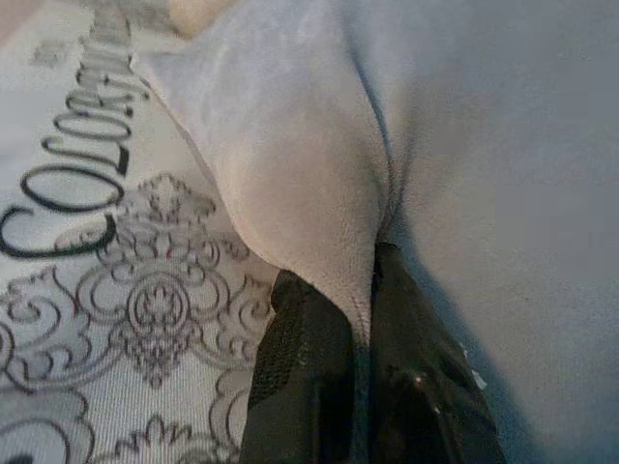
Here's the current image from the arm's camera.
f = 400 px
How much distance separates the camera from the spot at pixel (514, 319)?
The depth is 9.0 centimetres.
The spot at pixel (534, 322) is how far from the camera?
The camera is 8.8 centimetres from the spot at pixel (534, 322).
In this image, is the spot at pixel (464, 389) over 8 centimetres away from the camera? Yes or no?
No.
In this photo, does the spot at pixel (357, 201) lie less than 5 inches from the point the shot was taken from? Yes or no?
Yes.
